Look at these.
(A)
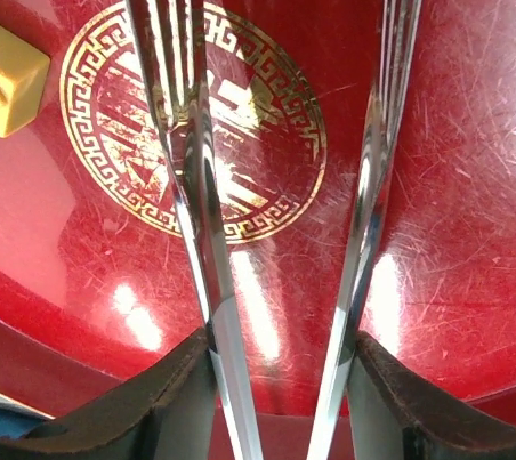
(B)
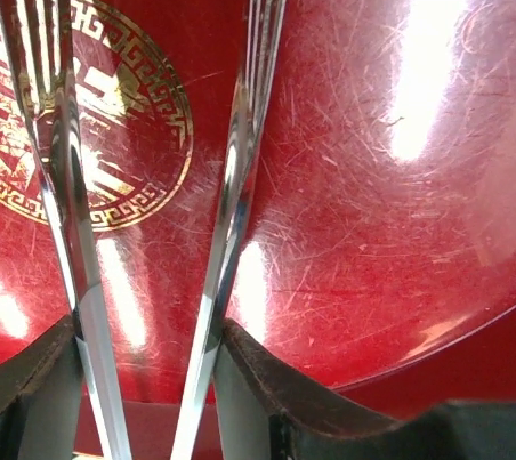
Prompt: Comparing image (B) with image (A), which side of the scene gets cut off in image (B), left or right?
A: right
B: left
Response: B

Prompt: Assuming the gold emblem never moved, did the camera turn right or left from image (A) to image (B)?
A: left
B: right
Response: B

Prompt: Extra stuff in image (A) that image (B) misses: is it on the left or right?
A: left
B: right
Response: A

